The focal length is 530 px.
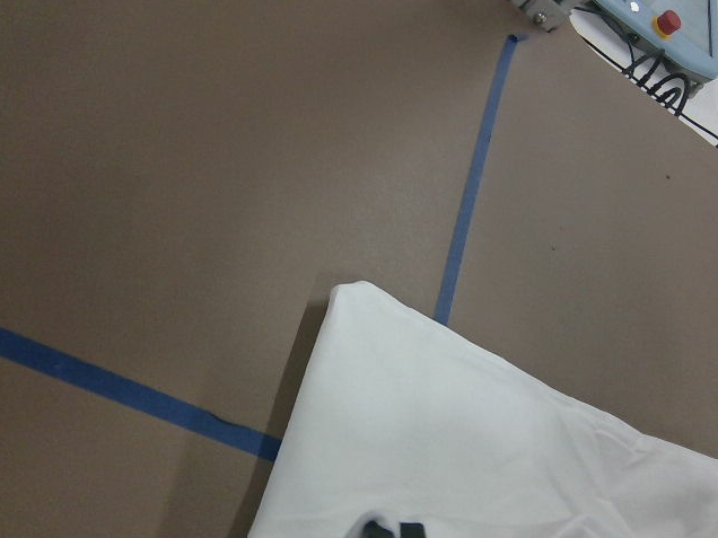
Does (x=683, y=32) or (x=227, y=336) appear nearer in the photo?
(x=227, y=336)

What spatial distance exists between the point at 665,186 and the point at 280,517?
41.3 centimetres

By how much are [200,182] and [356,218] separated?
0.086 m

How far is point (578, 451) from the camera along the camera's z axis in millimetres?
311

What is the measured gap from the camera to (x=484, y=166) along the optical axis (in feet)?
1.171

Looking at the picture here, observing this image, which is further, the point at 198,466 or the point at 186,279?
the point at 186,279

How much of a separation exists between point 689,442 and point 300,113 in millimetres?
343

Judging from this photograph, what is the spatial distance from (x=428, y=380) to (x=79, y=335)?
16.9cm

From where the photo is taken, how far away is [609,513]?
0.308 m

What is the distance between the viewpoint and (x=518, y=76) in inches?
15.89

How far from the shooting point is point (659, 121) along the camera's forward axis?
47.9cm

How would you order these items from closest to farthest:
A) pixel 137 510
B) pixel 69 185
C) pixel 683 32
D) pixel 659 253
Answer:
pixel 137 510 < pixel 69 185 < pixel 659 253 < pixel 683 32

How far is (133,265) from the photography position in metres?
0.235

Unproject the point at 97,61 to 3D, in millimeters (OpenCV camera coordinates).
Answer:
(-128, -102, 257)

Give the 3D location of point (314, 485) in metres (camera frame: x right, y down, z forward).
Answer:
(-0.020, 0.098, 0.236)

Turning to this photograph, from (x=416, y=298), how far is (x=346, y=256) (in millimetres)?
47

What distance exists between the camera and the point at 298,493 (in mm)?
232

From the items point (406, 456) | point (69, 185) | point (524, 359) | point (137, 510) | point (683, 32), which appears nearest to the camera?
point (137, 510)

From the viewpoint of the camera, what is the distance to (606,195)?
409mm

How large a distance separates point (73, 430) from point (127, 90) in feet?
0.527

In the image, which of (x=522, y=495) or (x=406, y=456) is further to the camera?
(x=522, y=495)

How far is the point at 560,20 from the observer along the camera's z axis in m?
0.418

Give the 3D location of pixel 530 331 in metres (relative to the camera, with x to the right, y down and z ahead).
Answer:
(0.107, 0.039, 0.330)
